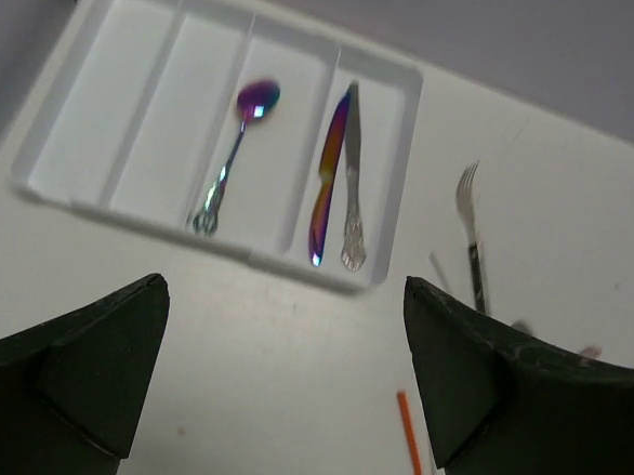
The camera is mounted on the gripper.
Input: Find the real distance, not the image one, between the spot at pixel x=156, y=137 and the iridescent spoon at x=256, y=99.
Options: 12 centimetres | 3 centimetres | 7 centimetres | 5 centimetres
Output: 12 centimetres
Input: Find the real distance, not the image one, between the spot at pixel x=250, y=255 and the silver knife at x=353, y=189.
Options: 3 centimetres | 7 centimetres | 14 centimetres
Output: 14 centimetres
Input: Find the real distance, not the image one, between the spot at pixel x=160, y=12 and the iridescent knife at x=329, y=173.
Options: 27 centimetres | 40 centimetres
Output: 27 centimetres
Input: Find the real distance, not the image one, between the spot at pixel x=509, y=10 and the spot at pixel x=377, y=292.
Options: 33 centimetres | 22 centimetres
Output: 33 centimetres
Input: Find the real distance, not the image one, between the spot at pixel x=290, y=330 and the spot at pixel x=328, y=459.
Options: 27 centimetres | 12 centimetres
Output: 12 centimetres
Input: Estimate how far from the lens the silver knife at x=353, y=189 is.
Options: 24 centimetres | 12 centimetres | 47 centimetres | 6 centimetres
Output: 47 centimetres
